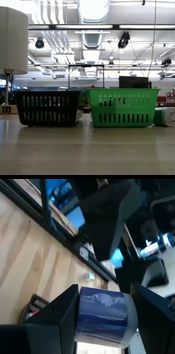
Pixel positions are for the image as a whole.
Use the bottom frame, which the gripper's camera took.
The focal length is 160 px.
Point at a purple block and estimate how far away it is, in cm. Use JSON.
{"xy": [103, 312], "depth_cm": 8.7}
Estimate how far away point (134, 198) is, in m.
0.147
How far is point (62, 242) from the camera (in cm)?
61.8
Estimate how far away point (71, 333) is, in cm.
8.0
